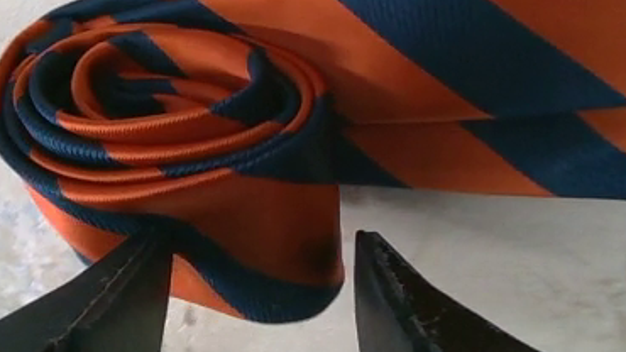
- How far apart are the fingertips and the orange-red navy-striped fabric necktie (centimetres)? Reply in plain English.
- 8.4 centimetres, roughly.
